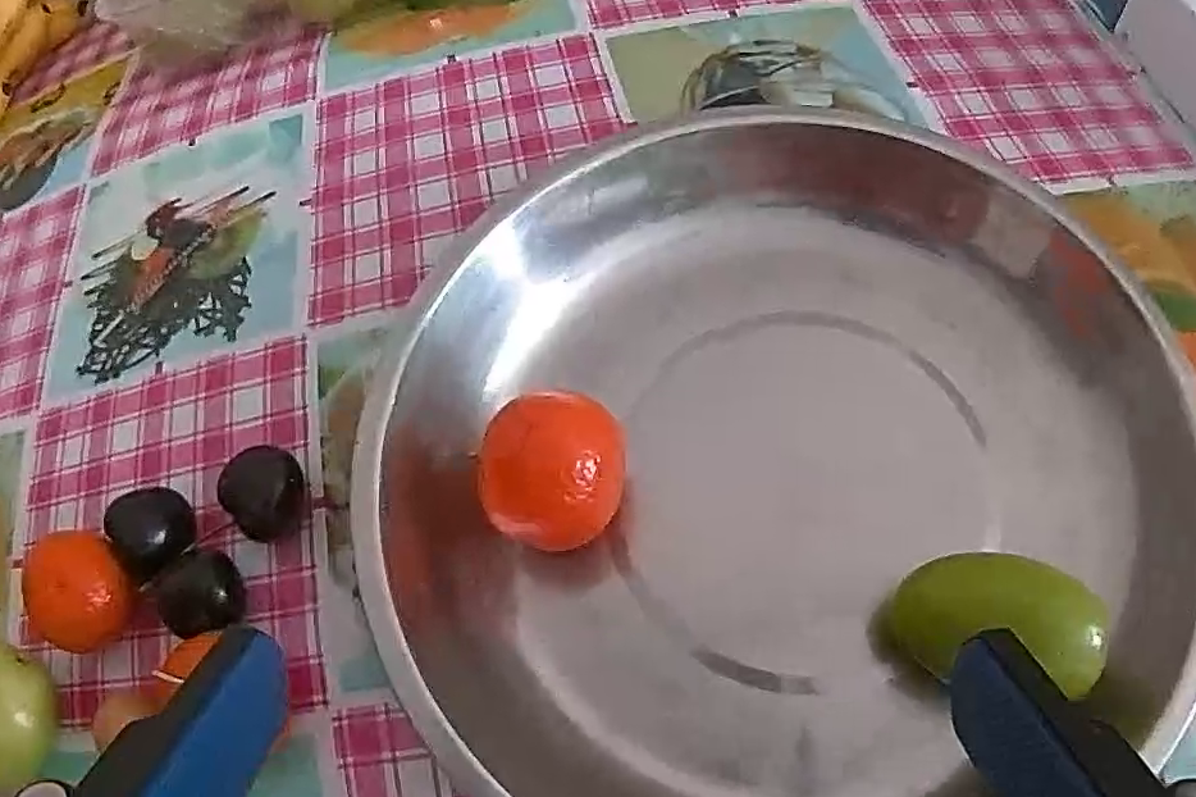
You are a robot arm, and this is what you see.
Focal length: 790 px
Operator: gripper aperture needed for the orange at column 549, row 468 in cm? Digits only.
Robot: 3.6
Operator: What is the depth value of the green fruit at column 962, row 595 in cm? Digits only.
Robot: 16.6
